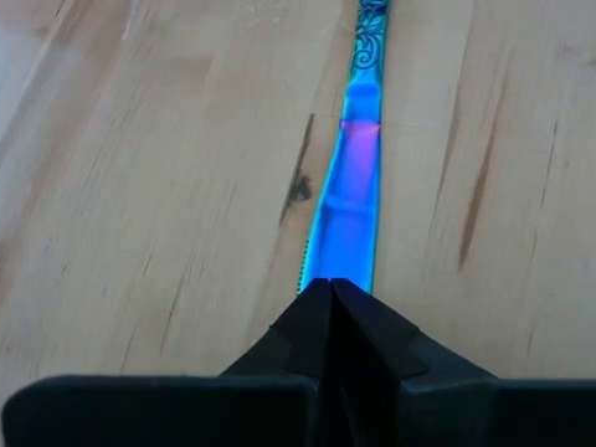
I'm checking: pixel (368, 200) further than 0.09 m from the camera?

yep

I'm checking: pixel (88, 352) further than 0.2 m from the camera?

nope

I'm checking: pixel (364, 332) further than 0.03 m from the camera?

yep

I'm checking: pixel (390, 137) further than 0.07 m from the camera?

yep

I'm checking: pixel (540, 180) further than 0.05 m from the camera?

yep

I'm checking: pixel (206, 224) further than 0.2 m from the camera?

nope

